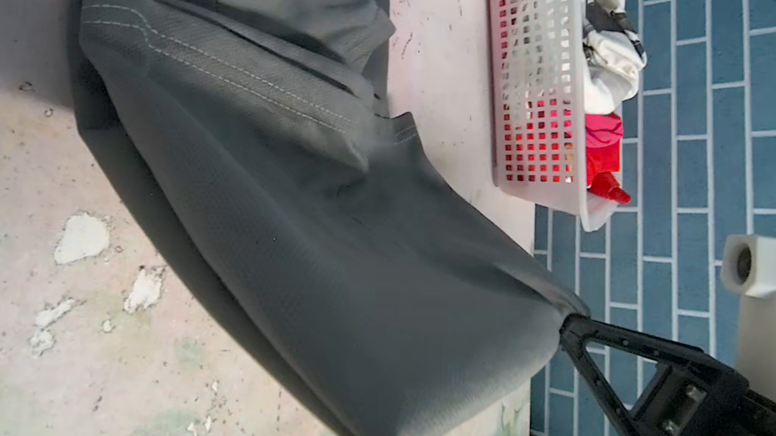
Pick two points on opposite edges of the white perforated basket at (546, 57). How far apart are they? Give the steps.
Physical size ≈ 10.2 cm
Opposite edges: (491, 63), (583, 54)
Size in pixels = √((583 − 491)² + (63 − 54)²) = 92 px
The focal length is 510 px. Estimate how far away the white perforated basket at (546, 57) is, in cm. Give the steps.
Depth = focal length × physical size ÷ size in pixels = 510 × 10.2 ÷ 92 = 56.5 cm
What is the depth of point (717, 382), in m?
0.243
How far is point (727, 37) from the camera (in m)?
0.687
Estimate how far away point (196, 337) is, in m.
0.248
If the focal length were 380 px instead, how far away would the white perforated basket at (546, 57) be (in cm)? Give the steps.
Depth = focal length × physical size ÷ size in pixels = 380 × 10.2 ÷ 92 = 42.1 cm
